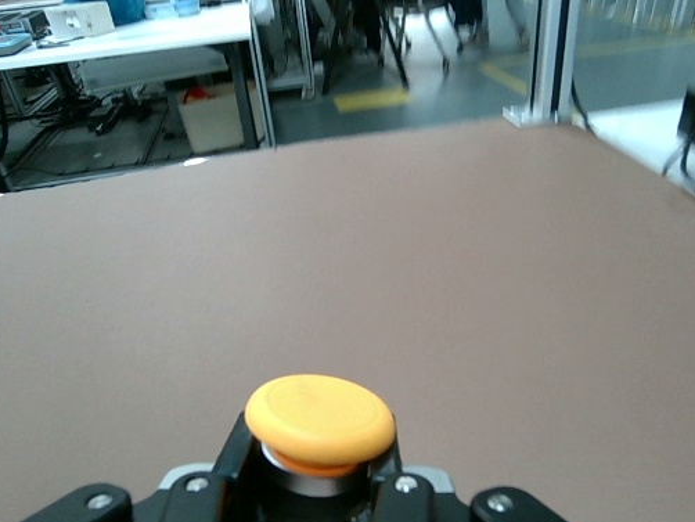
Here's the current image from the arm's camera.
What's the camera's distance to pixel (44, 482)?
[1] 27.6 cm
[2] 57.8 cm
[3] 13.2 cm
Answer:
1
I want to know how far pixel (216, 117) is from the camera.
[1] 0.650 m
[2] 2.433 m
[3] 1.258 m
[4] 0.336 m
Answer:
2
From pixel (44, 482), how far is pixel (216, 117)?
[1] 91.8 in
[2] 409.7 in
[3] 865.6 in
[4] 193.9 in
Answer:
1
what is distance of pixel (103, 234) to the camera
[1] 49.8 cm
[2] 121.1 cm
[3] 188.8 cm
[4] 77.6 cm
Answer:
1
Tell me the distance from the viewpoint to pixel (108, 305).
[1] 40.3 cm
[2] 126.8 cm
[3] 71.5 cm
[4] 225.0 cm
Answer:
1
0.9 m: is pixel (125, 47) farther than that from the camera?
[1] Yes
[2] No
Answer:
1
